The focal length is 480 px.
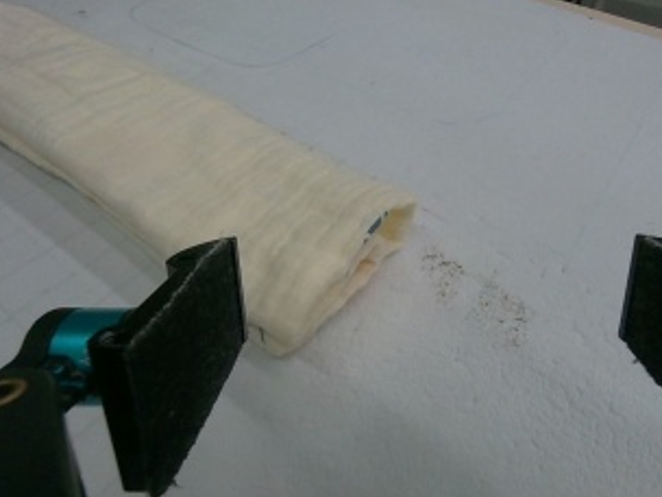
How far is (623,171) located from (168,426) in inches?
9.46

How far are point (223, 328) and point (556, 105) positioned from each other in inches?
9.93

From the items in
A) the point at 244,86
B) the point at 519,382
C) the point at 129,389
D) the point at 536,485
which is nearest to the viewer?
the point at 129,389

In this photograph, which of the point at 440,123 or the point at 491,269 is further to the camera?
the point at 440,123

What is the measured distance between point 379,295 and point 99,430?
10.2cm

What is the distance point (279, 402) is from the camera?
0.516ft

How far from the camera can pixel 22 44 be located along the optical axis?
270mm

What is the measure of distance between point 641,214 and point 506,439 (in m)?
0.133

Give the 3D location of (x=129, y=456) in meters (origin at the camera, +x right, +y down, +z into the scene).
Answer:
(-0.027, 0.028, 0.068)

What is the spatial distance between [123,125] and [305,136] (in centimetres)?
8.5

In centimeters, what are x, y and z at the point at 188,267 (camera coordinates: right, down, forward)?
(-2.5, 0.3, 8.6)

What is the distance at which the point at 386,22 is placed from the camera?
342 mm

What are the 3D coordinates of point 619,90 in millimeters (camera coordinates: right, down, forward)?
(180, -99, 276)

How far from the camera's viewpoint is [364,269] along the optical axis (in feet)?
0.591

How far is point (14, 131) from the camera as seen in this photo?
0.761ft

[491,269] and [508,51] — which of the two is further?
[508,51]

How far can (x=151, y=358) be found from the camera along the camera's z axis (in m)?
0.070

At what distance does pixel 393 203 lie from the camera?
17.3cm

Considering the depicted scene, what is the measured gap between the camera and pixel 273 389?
160 millimetres

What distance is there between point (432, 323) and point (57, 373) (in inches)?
5.03

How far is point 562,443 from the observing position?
142 mm

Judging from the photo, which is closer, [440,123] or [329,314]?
[329,314]

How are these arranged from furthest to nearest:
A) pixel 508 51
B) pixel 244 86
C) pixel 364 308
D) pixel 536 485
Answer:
pixel 508 51 > pixel 244 86 > pixel 364 308 > pixel 536 485
